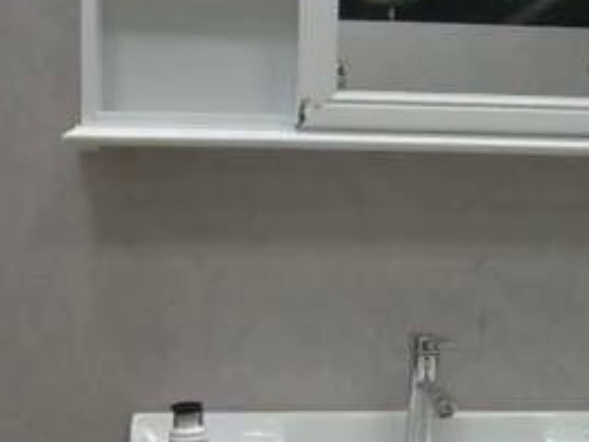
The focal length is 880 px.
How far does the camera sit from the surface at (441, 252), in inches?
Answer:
49.2 in
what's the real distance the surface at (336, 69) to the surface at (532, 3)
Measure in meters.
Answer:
0.282 m
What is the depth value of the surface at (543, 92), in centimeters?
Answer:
119.0 cm
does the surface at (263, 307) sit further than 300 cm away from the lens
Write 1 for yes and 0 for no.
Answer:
0
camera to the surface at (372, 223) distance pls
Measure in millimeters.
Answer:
1241 mm
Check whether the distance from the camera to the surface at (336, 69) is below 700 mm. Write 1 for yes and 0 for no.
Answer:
0
